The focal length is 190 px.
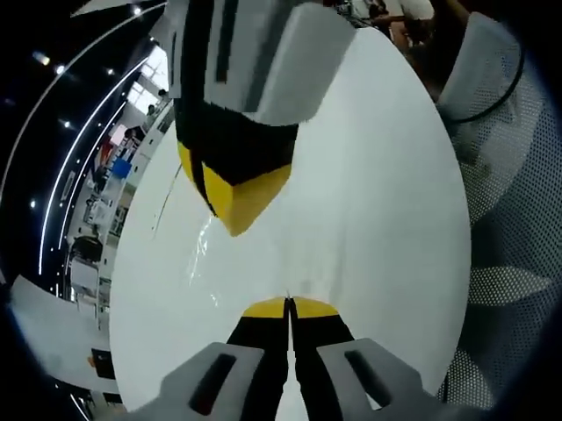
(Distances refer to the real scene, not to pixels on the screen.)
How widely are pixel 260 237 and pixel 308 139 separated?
14.9cm

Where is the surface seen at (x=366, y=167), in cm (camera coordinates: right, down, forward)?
(8.8, -4.9, 18.6)

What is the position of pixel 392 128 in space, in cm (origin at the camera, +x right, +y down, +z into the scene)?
(13.0, -10.3, 18.6)

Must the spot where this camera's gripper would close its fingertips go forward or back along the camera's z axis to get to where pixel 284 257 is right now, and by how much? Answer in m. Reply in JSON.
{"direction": "forward", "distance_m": 0.070}

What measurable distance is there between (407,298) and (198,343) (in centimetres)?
27.5

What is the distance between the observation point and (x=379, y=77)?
228 millimetres

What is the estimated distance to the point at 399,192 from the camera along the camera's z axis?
0.157 meters

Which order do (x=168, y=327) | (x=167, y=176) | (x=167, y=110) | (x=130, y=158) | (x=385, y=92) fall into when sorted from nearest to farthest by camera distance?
(x=385, y=92), (x=168, y=327), (x=167, y=176), (x=167, y=110), (x=130, y=158)

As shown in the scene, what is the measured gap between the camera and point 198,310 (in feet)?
0.745

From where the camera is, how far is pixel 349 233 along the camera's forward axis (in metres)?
0.169

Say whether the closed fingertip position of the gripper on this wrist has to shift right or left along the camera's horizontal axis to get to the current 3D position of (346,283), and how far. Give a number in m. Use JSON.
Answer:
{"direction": "right", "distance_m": 0.056}

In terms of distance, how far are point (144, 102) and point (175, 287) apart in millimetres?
6694

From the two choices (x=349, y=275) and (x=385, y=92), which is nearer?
(x=349, y=275)

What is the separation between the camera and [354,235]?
166 millimetres

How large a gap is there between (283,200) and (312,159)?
65mm

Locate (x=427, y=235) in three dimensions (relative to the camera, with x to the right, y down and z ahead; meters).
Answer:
(0.124, 0.021, 0.129)

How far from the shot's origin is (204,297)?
9.08 inches

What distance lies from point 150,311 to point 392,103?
613mm

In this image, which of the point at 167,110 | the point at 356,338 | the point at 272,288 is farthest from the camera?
the point at 167,110

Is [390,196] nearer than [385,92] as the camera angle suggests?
Yes

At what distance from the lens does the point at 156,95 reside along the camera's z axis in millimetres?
3853

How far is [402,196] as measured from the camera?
0.505 feet

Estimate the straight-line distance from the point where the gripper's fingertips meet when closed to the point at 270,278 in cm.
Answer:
7.3

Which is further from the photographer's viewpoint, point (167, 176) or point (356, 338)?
point (167, 176)

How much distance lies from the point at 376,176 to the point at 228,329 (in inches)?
9.72

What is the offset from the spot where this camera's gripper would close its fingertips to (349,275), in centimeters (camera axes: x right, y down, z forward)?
(5.9, 0.7, 2.9)

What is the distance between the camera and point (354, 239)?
0.165 meters
